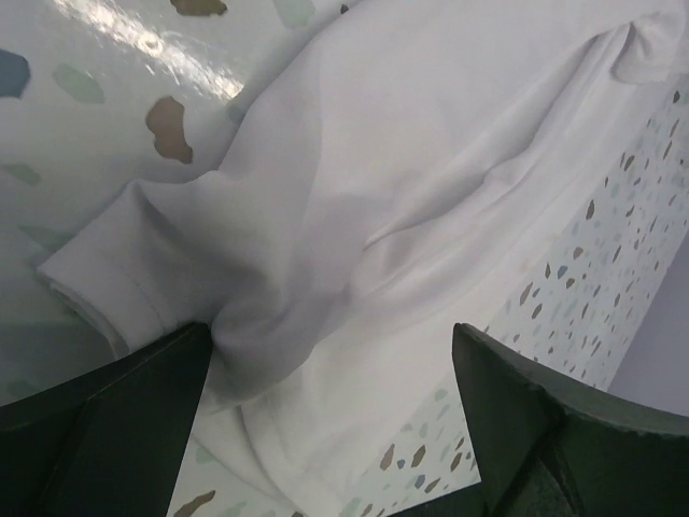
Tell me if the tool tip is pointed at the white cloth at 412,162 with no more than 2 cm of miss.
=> Nope
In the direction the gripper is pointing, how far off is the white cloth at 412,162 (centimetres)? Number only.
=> 7.3
